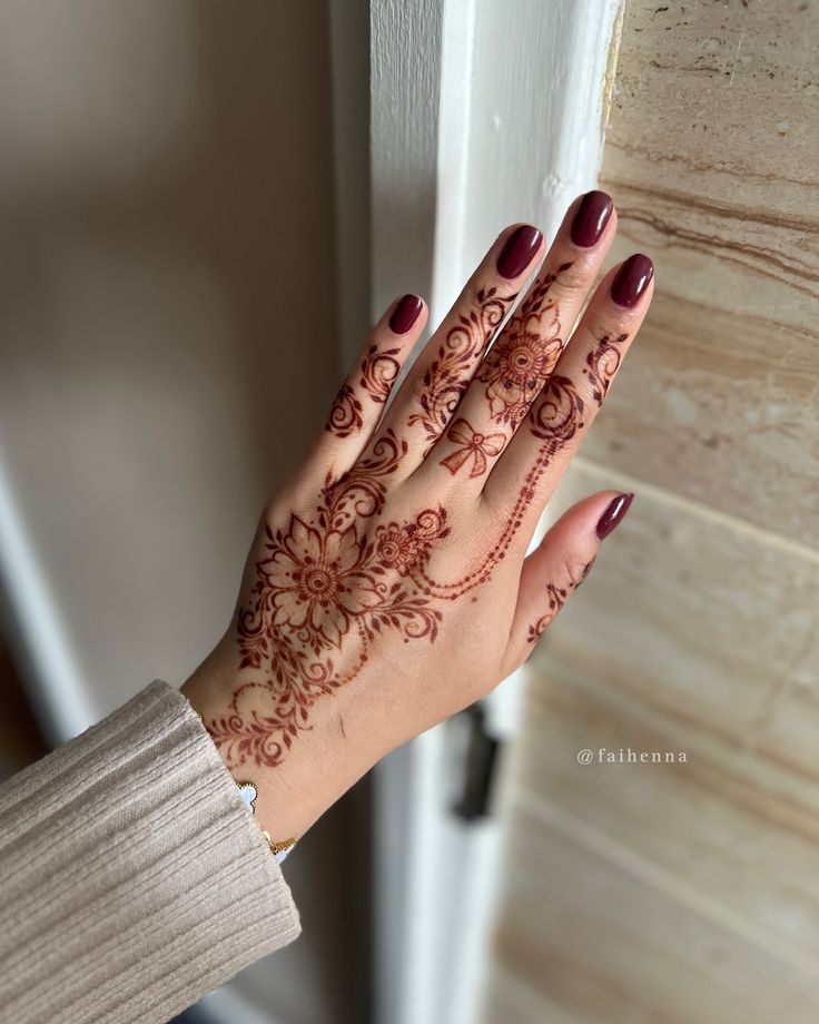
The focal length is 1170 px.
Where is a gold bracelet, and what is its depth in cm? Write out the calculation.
Location: (250, 803)
Edges: (242, 783), (284, 858)
Span in the image = sqrt((284 - 242)**2 + (858 - 783)**2) = 86 px
Physical span ~ 2.4 cm
Distance from the camera = focal length * physical span / span in the image = 1170 * 2.4 / 86 = 32.7 cm
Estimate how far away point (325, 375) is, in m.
0.367
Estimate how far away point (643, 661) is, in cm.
38.2
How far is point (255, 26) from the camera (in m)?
0.306
